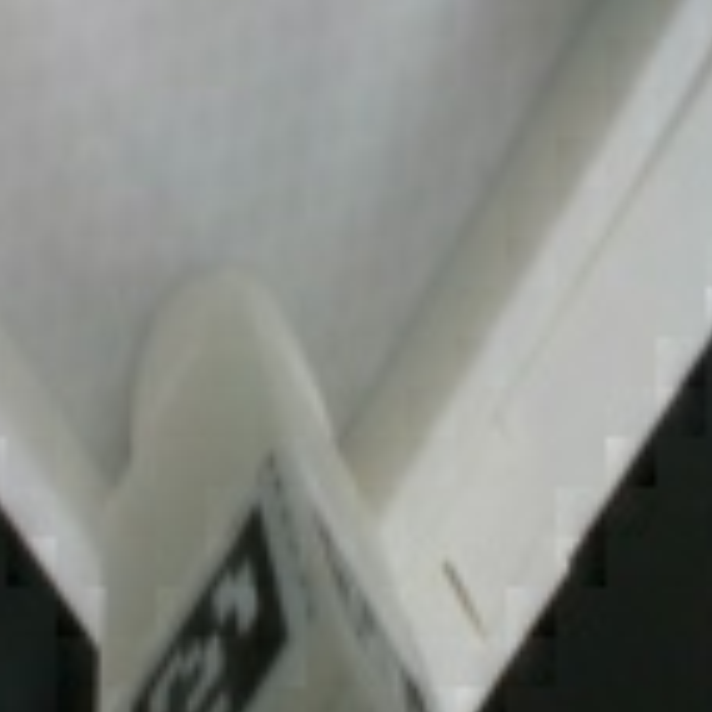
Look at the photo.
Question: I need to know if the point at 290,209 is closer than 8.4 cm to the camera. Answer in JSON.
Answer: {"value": false}

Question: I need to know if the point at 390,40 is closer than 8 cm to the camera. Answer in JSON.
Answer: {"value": false}

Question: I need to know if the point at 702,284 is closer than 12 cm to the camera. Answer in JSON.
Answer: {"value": false}

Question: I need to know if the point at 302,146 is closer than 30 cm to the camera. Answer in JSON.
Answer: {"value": true}

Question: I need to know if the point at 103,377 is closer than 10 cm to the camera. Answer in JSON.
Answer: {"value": false}

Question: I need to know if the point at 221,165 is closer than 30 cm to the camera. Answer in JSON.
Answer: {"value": true}

